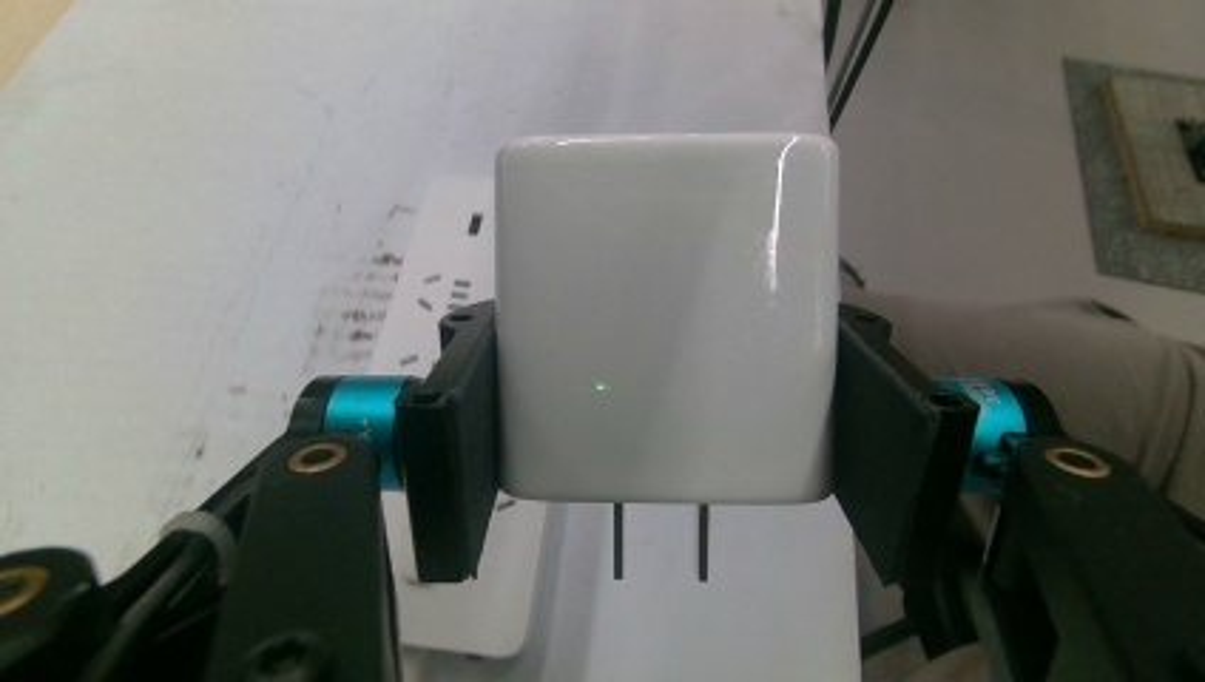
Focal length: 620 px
Q: If a laser pointer's dot moved from the power strip located at (470, 618) to the white plug adapter located at (666, 262) on a screen displaying this picture, would it travel left or right?
A: Right
Q: If the camera's far clipping plane were pulled steadily inward, which of the white plug adapter located at (666, 262) or the power strip located at (470, 618) would get clipped first?
A: The power strip
Q: If the white plug adapter located at (666, 262) slid steadily rightward across the picture while the power strip located at (470, 618) stayed put, would their side-to-side gap shrink at first?
A: No
Q: If a portrait-mode effect kept the foreground crisp and blurred the background, which of the white plug adapter located at (666, 262) or the power strip located at (470, 618) would end up blurrier?
A: The power strip
